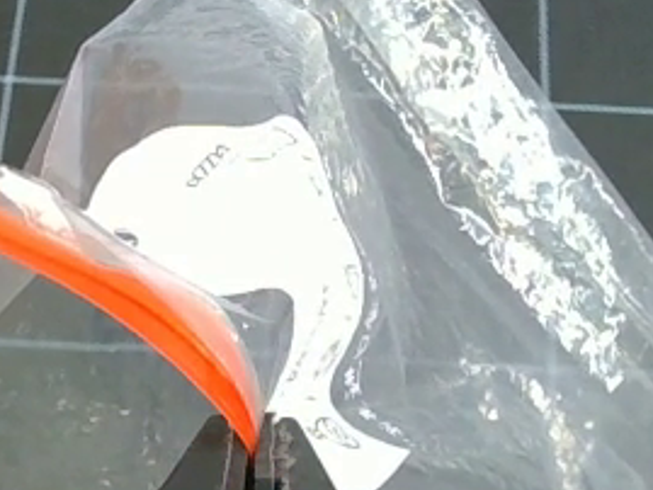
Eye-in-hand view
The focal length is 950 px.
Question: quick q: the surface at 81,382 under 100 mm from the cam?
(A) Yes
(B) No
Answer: (B)

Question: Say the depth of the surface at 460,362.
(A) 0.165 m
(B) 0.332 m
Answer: (B)

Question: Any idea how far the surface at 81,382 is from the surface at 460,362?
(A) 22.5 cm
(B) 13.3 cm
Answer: (B)

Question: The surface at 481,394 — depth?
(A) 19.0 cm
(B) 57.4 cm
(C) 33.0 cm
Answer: (C)

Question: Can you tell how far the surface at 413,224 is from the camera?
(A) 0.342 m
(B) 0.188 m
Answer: (A)

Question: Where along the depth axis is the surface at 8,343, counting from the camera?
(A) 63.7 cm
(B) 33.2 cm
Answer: (B)

